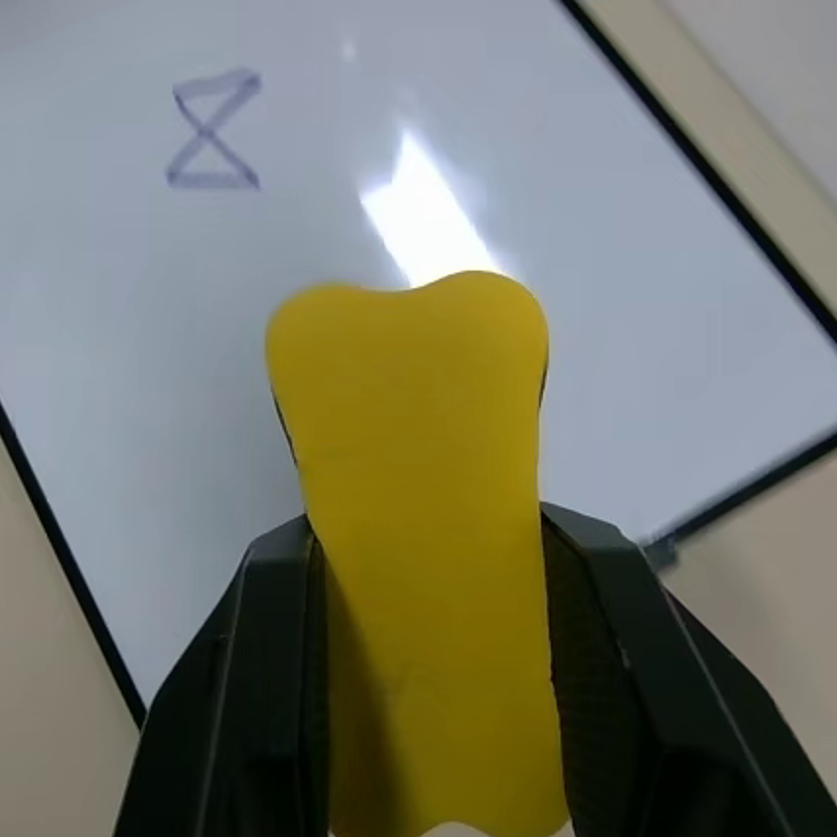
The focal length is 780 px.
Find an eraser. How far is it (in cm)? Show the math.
Pixel: (422, 571)
Edge pixels: (403, 291), (439, 823)
Span in pixels = sqrt((439 - 403)^2 + (823 - 291)^2) = 533 px
Actual span ≈ 6.3 cm
Distance from the camera = focal length * actual span / span in pixels = 780 * 6.3 / 533 = 9.2 cm
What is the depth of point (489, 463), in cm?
9.2
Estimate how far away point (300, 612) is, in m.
0.073
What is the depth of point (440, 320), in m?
0.095
